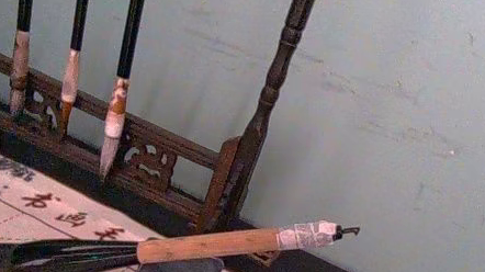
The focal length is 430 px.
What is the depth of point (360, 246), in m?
0.44
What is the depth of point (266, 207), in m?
0.46
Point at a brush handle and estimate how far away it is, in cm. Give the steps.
Pixel: (322, 233)
Edges: (137, 254), (336, 232)
Apparent size = sqrt((336 - 137)**2 + (254 - 232)**2) = 200 px
Real size ~ 11.4 cm
Distance = focal length * real size / apparent size = 430 * 11.4 / 200 = 24.5 cm
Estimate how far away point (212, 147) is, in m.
0.45
